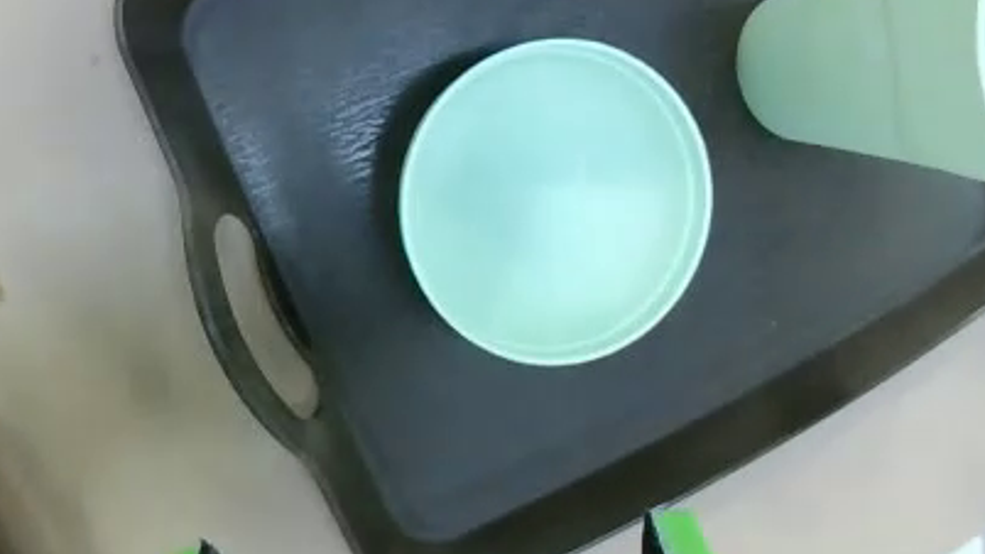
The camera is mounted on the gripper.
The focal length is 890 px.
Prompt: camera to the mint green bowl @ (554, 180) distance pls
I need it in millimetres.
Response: Approx. 329mm.

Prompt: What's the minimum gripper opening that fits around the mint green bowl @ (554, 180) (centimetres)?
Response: Approx. 12cm.

